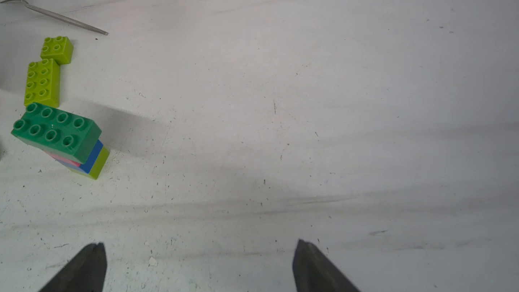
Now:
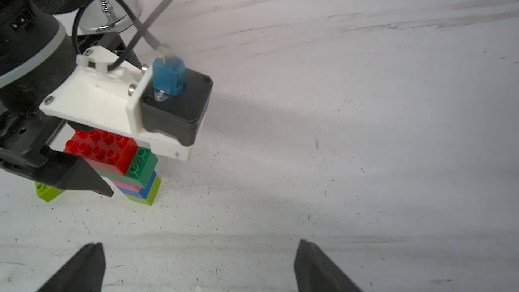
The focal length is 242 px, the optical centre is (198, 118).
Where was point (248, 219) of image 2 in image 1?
[205, 187]
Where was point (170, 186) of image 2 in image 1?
[121, 156]
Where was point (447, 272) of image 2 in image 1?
[382, 224]
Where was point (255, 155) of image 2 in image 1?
[213, 121]
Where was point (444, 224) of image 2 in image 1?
[383, 182]
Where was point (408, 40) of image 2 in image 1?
[364, 5]
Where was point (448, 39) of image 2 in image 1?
[398, 6]
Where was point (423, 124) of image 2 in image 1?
[372, 89]
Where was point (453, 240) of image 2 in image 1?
[389, 195]
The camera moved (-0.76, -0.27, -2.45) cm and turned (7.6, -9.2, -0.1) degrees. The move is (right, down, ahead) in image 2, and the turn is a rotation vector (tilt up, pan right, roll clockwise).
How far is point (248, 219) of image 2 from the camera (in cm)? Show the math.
Match in image 1: (205, 187)
Lens distortion: small, but non-square pixels can throw off triangulation
Estimated depth ≈ 25.8 cm
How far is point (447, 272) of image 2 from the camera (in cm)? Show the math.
Match in image 1: (382, 224)
Lens distortion: small, but non-square pixels can throw off triangulation
Estimated depth ≈ 20.4 cm
